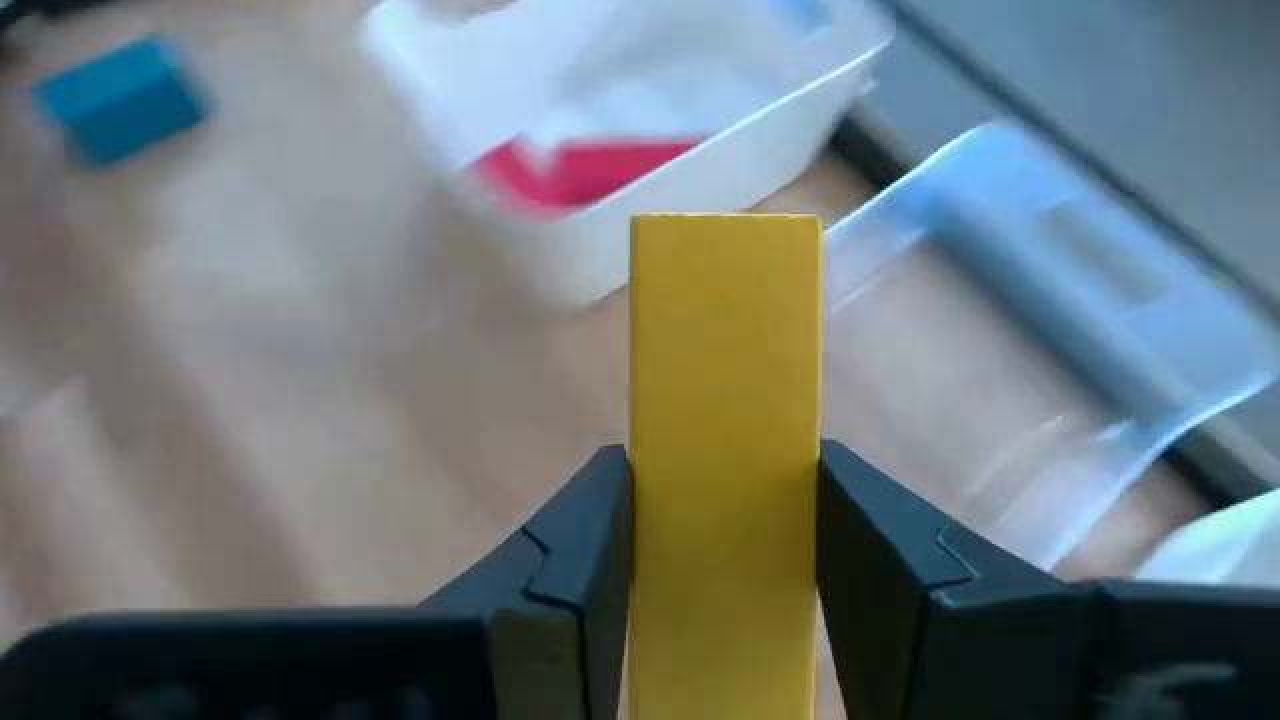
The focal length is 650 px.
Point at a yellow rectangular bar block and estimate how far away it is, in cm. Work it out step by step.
Location: (727, 269)
Edge pixels: (632, 466), (814, 468)
Size in the image = √((814 - 632)² + (468 - 466)²) = 182 px
Physical size ≈ 2.7 cm
Depth = focal length · physical size / size in the image = 650 · 2.7 / 182 = 9.6 cm
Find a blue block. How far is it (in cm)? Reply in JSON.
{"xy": [123, 101], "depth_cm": 30.8}
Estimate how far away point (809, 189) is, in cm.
34.9
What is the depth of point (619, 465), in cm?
9.7
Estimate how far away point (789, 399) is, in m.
0.094
